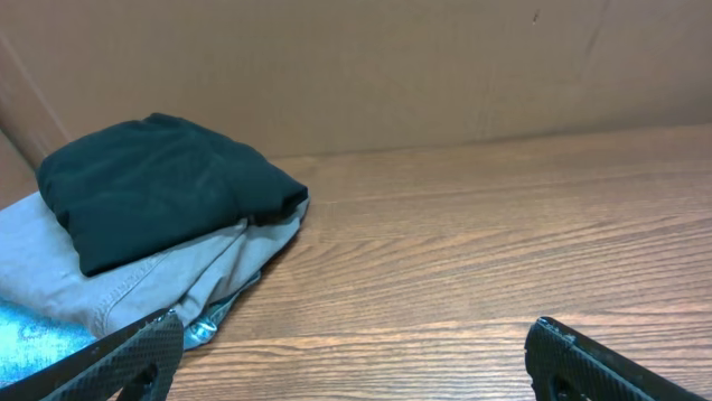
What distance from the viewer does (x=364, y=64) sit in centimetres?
52.2

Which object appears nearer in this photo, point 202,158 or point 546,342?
point 546,342

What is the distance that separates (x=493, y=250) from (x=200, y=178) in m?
0.290

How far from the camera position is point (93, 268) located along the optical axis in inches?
10.31

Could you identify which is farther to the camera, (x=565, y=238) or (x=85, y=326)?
(x=565, y=238)

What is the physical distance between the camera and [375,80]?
0.537m

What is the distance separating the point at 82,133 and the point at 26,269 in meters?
0.382

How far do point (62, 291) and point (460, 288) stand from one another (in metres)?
0.313

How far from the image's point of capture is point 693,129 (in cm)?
59.2

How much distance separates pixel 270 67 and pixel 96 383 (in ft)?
1.674

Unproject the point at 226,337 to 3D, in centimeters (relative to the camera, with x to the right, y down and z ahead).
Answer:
(-10.8, 11.4, 30.2)

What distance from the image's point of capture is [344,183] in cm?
52.2

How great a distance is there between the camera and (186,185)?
0.311 metres

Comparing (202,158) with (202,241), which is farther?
(202,158)

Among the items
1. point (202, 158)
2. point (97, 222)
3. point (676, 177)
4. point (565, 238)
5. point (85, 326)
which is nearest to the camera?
point (85, 326)

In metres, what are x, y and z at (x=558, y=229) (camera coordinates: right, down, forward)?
(0.220, 0.031, 0.393)

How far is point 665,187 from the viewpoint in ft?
1.470

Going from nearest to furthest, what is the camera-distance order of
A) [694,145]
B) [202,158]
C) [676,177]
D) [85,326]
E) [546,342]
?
[546,342]
[85,326]
[202,158]
[676,177]
[694,145]

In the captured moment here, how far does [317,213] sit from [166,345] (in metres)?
0.370

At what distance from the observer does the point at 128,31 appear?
1.585ft

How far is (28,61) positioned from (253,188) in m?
0.441

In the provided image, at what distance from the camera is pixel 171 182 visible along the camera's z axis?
1.025ft

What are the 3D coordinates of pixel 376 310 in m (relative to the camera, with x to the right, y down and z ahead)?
(0.018, 0.095, 0.314)
